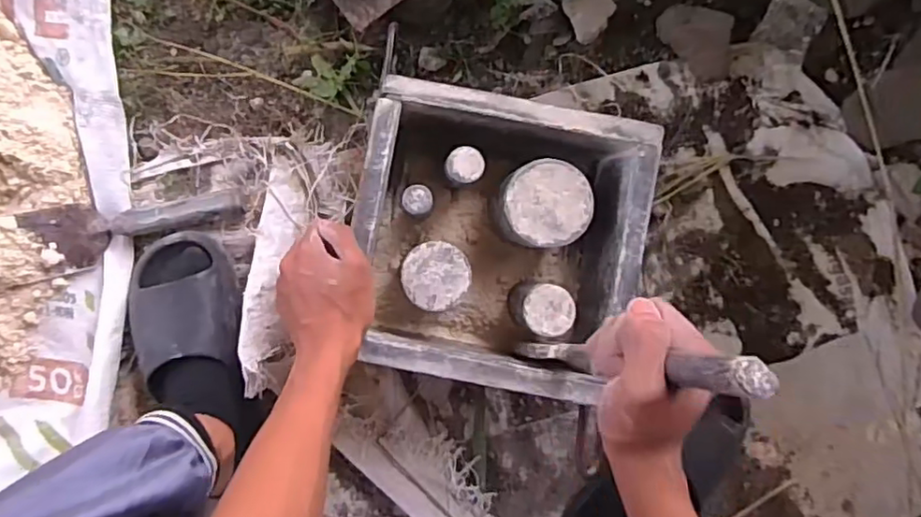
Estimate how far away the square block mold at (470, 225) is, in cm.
55.1
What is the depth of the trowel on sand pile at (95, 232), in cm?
61.9
